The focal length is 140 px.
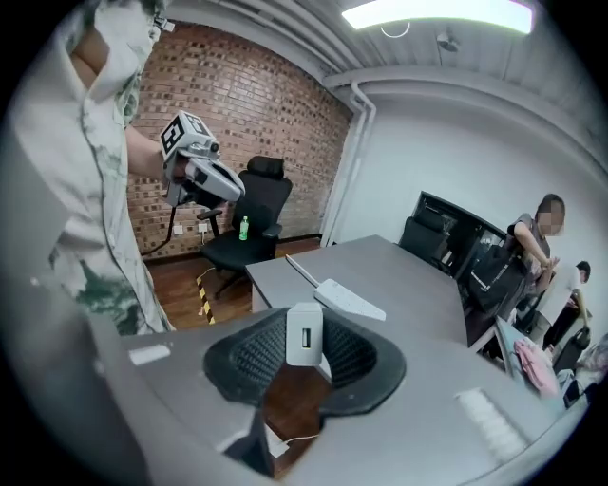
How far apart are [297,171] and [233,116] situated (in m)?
0.972

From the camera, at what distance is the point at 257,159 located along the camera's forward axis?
107.8 cm

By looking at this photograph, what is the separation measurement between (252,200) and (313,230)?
1486 mm

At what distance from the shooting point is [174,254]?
1.173 metres

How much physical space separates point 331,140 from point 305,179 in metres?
0.716

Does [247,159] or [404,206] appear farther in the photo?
[404,206]

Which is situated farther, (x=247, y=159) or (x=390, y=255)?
(x=247, y=159)

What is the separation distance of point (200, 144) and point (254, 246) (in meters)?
0.997

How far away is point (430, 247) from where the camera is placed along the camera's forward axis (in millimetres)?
1317

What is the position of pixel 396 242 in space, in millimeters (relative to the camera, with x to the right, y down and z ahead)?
(1180, 24, 1693)

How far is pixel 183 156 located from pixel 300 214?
2003mm

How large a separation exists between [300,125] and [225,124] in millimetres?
859

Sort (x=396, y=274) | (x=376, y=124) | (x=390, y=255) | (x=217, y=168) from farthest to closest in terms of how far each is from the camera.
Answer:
1. (x=376, y=124)
2. (x=390, y=255)
3. (x=396, y=274)
4. (x=217, y=168)

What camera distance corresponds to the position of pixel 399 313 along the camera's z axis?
42.1 centimetres

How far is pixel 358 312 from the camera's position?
14.34 inches

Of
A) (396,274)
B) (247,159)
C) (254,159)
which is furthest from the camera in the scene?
(247,159)

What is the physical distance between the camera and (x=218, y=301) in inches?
40.81

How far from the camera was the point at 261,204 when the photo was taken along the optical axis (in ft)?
3.769

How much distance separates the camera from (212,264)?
137.3 centimetres

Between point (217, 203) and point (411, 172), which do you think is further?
point (411, 172)

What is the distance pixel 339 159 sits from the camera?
211.7 centimetres

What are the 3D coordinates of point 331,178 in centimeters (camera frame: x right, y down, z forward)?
(40.6, -100.5, 220.6)

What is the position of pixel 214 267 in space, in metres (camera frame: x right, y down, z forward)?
(-0.966, 0.280, 1.349)
